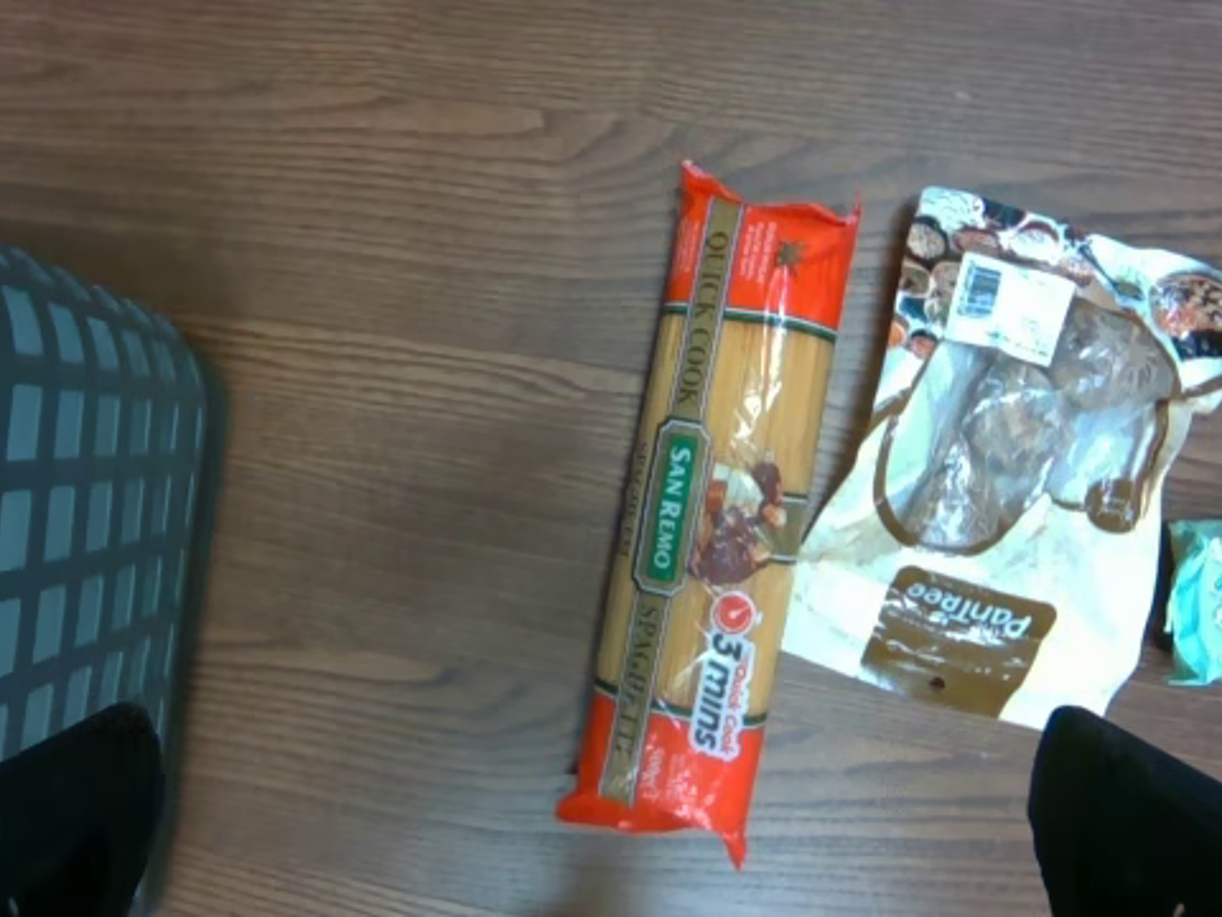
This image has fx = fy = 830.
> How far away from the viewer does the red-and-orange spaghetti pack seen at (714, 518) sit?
~37 centimeters.
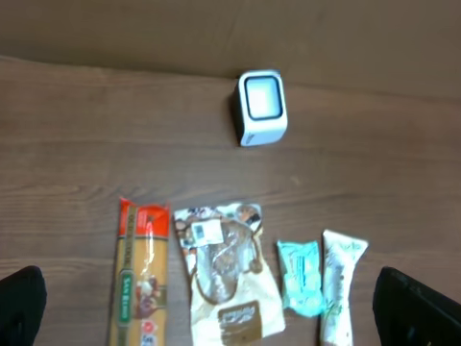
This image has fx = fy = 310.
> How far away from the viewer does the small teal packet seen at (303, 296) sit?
~52 centimeters.
